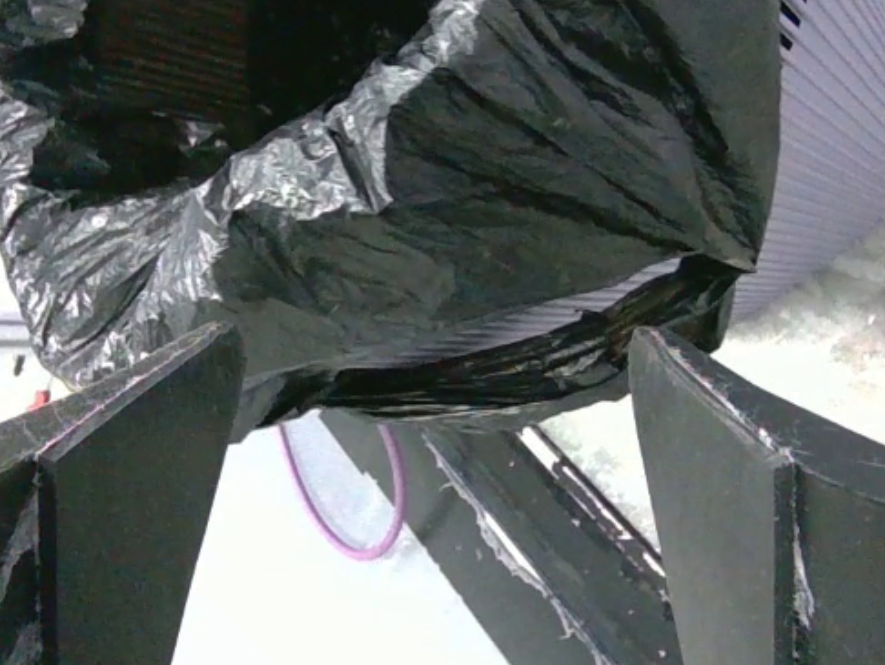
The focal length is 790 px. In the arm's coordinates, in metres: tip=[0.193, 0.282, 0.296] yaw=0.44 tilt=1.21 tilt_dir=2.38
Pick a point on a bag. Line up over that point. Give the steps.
Bag: pixel (405, 152)
Going straight down, the gripper lands at: (602, 351)
Offset right in the image ≈ 0.006 m (measured in the arm's xy plane; from this camera angle, the point appears left of the landing spot)
Offset up in the image ≈ 0.032 m
Image right, in the arm's axes = (cos(yaw), sin(yaw)) = (cos(0.44), sin(0.44)) = (0.905, 0.426)
Image up, in the arm's axes = (-sin(yaw), cos(yaw)) = (-0.426, 0.905)
Move = offset right × image right + offset up × image up = 0.006 × (0.905, 0.426) + 0.032 × (-0.426, 0.905) = (-0.008, 0.032) m
New position = tip + move = (0.193, 0.282) + (-0.008, 0.032) = (0.185, 0.314) m
Distance to move = √((-0.008)² + 0.032²) = 0.033 m
Lined up to begin with (within 0.02 m)? 0.033 ≥ 0.02, so no
